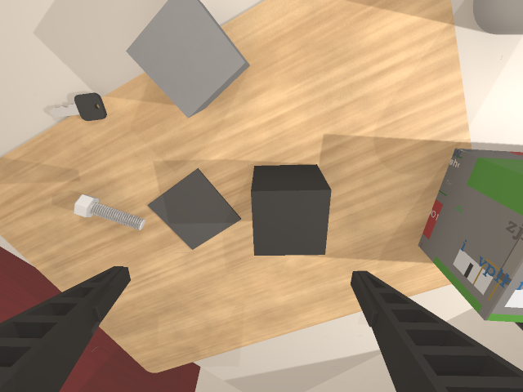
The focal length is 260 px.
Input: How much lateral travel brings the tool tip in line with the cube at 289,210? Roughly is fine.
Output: Something like 3cm right.
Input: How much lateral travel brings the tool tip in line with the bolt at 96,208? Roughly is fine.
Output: Something like 14cm left.
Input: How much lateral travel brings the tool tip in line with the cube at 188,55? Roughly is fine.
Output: Something like 3cm left.
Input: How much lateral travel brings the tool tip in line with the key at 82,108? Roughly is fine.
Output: Something like 14cm left.
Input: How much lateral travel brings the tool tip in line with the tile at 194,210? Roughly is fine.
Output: Something like 6cm left.
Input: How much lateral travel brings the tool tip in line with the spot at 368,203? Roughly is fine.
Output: Something like 11cm right.
